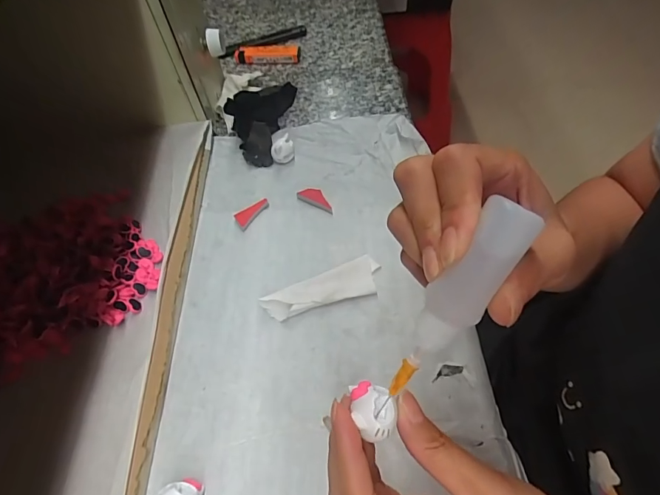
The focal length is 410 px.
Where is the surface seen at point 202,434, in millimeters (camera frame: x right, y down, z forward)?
(-82, 120, 266)

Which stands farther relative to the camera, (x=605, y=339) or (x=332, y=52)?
(x=332, y=52)

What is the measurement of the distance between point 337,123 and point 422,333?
236 millimetres

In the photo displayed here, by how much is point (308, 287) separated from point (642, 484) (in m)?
0.221

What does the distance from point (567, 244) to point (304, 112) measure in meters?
0.336

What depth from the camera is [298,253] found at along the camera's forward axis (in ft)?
1.104

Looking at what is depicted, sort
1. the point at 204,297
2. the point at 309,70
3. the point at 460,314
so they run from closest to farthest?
the point at 460,314
the point at 204,297
the point at 309,70

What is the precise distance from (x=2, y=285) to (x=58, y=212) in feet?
0.264

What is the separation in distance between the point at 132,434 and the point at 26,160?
533mm

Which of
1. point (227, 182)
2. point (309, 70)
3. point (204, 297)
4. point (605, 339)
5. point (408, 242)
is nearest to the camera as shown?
point (408, 242)

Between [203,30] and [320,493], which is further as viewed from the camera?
[203,30]

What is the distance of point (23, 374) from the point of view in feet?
0.928

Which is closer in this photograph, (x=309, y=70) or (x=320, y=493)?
(x=320, y=493)

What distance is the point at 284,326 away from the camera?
30.4 centimetres

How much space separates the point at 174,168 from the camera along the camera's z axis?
0.368 meters

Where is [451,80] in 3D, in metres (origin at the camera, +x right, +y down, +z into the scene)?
(0.460, -0.631, 1.550)

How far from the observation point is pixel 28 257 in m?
0.312

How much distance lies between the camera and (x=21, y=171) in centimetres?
60.7

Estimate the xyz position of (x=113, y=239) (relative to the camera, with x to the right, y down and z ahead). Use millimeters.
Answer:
(-172, -6, 329)

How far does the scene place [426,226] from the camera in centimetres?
16.1

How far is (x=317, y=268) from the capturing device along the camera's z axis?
0.325 meters

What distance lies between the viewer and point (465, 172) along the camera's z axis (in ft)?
0.495

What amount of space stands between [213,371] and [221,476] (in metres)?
0.065
